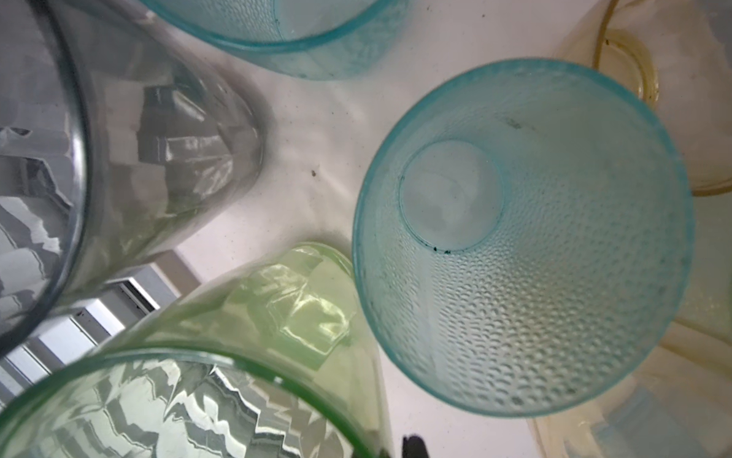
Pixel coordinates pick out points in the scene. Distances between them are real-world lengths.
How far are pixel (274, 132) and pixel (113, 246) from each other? ~0.127m.
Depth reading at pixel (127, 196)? ~0.086m.
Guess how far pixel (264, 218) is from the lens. ~0.212m.
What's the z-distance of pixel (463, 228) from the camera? ~0.204m.
